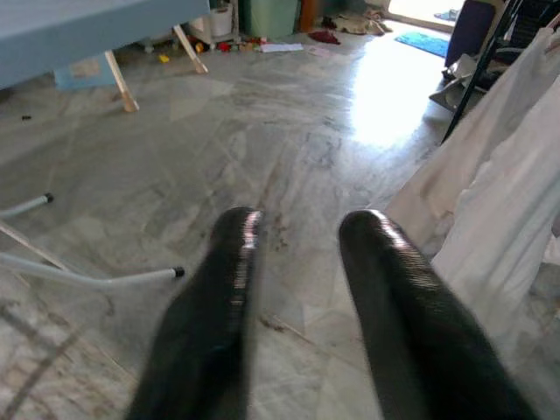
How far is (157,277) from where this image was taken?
92.2 centimetres

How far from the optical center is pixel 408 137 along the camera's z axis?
1.584 metres

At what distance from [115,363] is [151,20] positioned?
2.368 ft

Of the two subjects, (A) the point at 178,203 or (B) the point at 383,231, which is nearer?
(B) the point at 383,231

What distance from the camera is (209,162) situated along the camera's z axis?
4.298ft

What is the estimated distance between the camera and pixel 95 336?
0.834m

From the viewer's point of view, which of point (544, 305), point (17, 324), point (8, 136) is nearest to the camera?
point (17, 324)

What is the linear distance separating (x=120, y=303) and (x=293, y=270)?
0.470 meters

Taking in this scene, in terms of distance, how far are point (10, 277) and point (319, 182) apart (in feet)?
3.204

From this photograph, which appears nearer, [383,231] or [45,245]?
[383,231]

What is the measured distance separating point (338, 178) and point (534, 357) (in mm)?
803

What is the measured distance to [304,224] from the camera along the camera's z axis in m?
1.155

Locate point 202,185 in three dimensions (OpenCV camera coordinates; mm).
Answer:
(-284, -81, 1221)

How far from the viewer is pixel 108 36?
42.4cm

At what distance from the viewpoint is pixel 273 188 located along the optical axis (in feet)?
4.112

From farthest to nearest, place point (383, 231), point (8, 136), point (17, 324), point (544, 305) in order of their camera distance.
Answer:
point (8, 136) > point (544, 305) > point (17, 324) > point (383, 231)

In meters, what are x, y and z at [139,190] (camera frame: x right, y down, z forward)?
(-0.485, -0.063, 1.173)

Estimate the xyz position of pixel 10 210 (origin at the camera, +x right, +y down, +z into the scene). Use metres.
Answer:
(-0.774, 0.003, 0.986)

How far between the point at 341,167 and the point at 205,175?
52.7 cm

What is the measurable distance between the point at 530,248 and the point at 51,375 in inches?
36.83

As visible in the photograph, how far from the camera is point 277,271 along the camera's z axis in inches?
39.99

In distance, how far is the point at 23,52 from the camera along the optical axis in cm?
35.0

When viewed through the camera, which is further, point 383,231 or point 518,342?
point 518,342
